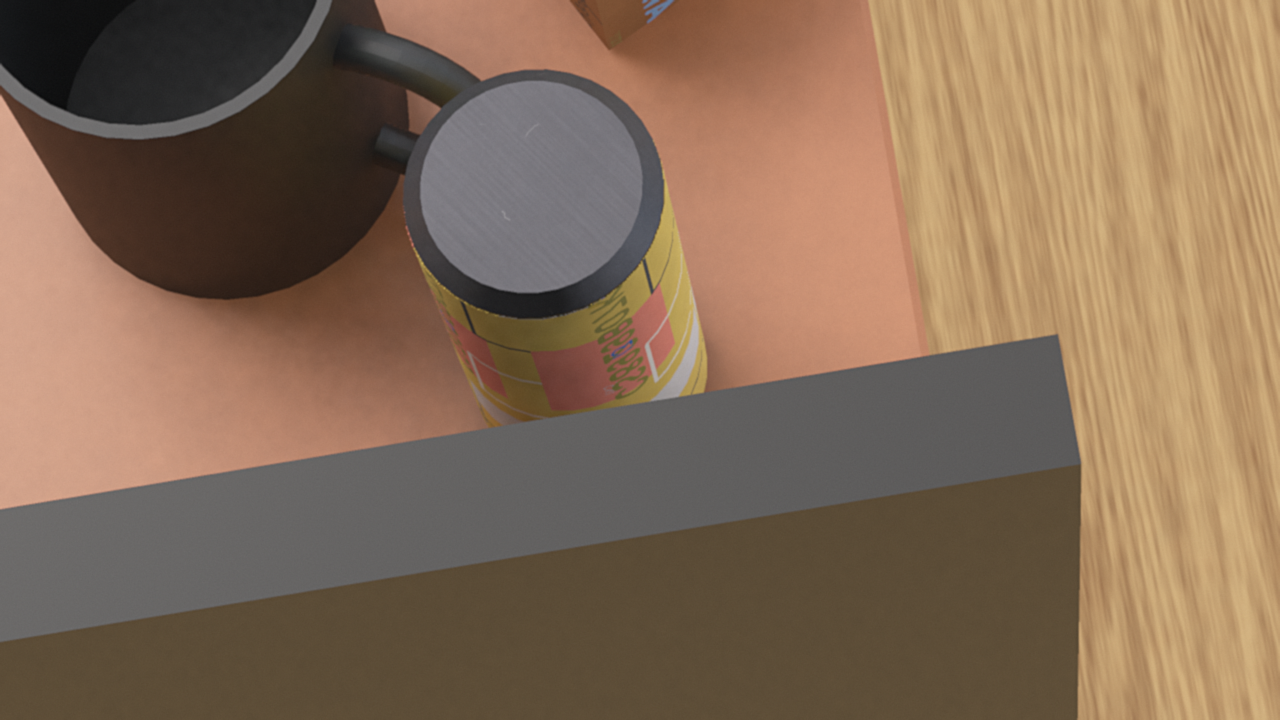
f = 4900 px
[request] Checking: how far is the mug at (235, 162) from my camera right now? No need to be exact.
[reply] 41 in
[request] The can at (553, 249) to the surface at (349, 51), how far? No need to be exact.
[reply] 3 in
[request] Depth of the can at (553, 249) from the viewer? No need to be exact.
[reply] 39 in
[request] Need the closer of the surface at (514, 222) and the surface at (1029, 242) to the camera.
[reply] the surface at (514, 222)
[request] What is the depth value of the surface at (1075, 84)? No need to be exact.
[reply] 84 in
[request] Is the surface at (511, 388) in excess of 20 in from the lens? Write 1 for yes and 0 for no.
[reply] 1
